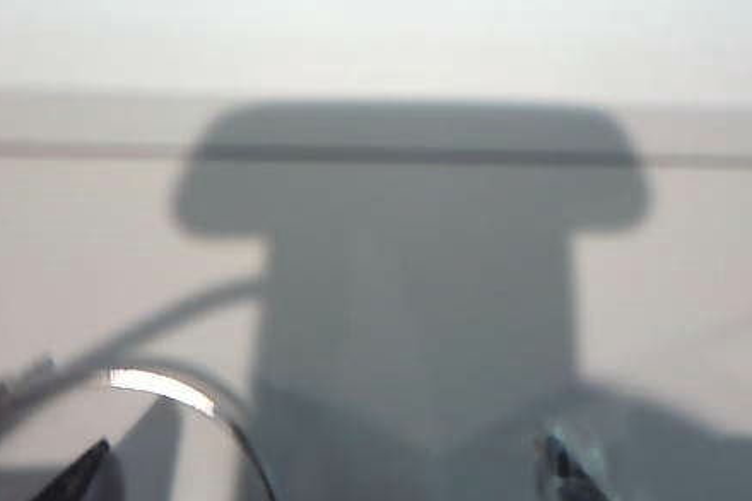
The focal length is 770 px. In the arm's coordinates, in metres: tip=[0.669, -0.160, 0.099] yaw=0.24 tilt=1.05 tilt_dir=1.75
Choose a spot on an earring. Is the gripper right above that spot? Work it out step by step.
Earring: pixel (166, 382)
Where the gripper would land: (331, 479)
Error right in the image ≈ -0.029 m
Error up in the image ≈ 0.014 m
Image right, in the arm's axes = (cos(yaw), sin(yaw)) = (cos(0.24), sin(0.24)) = (0.971, 0.238)
Image up, in the arm's axes = (-sin(yaw), cos(yaw)) = (-0.238, 0.971)
Move = error right × image right + error up × image up = -0.029 × (0.971, 0.238) + 0.014 × (-0.238, 0.971) = (-0.031, 0.007) m
New position = tip + move = (0.669, -0.160) + (-0.031, 0.007) = (0.638, -0.153) m
Length of the move = √((-0.031)² + 0.007²) = 0.032 m
Lined up (within 0.02 m)? 0.032 ≥ 0.02, so no
